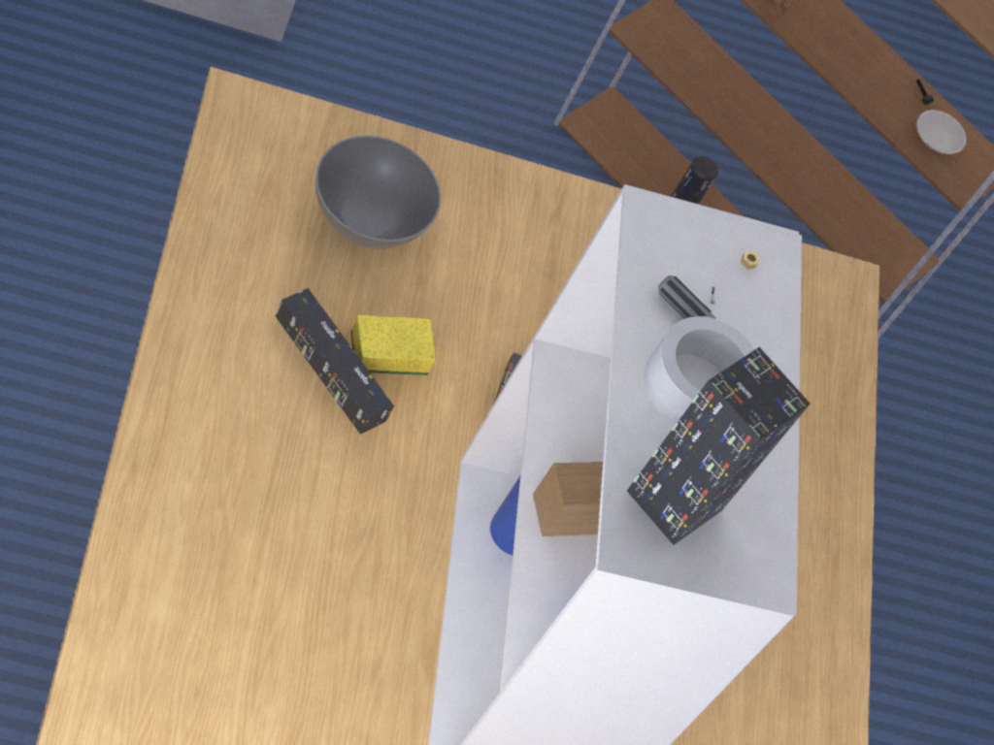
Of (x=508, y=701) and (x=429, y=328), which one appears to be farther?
(x=429, y=328)

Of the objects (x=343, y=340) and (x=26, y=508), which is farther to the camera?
(x=26, y=508)

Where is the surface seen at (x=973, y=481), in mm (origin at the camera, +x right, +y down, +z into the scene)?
(872, 200, 4058)

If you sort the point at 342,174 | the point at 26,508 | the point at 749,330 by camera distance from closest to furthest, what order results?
the point at 749,330 < the point at 342,174 < the point at 26,508

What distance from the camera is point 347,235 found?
2868 millimetres

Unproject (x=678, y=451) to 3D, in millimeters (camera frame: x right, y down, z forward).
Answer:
(166, 72, 2029)

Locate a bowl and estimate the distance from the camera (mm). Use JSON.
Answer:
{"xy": [377, 191], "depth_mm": 2976}

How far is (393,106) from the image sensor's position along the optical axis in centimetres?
410.3

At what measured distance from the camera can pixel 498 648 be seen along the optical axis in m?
2.670

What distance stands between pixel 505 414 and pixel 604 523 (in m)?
0.615

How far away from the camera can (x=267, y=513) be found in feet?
8.783

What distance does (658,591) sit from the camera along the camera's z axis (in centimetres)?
208.3

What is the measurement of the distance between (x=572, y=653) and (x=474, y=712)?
0.441 metres

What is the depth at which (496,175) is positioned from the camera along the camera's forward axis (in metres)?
3.063

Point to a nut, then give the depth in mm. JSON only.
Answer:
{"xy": [751, 257], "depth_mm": 2315}

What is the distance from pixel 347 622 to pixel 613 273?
54.6 centimetres

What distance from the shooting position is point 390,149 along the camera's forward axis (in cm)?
295.9

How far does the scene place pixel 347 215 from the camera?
115.85 inches

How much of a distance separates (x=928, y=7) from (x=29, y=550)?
7.628ft
